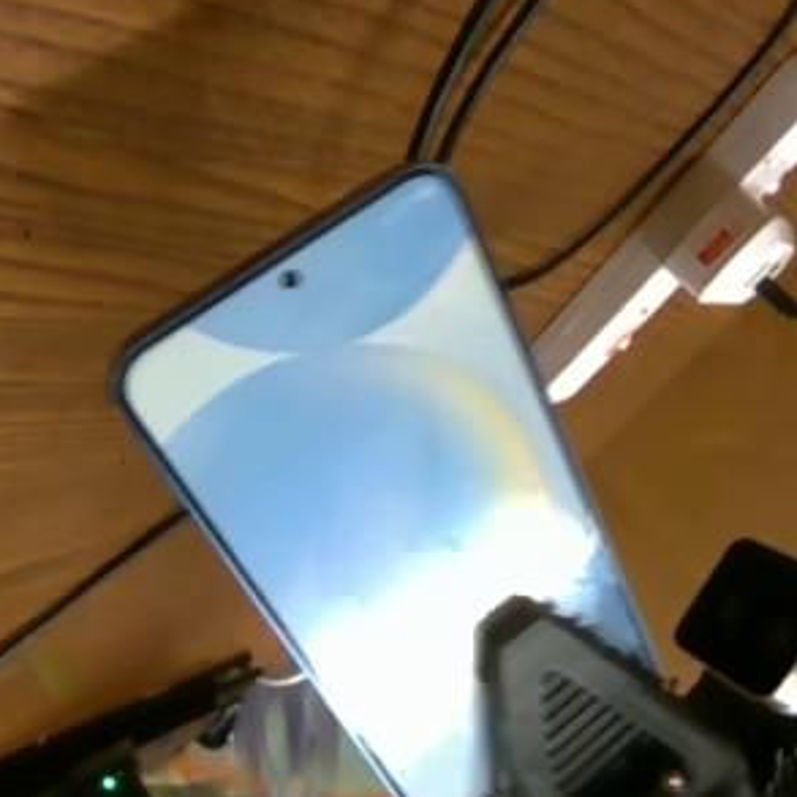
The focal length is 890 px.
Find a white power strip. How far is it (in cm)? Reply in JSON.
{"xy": [711, 243], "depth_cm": 40.6}
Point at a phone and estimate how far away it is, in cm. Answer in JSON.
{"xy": [338, 409], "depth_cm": 17.0}
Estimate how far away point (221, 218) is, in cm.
23.1
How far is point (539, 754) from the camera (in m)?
0.20
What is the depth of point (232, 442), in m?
0.17
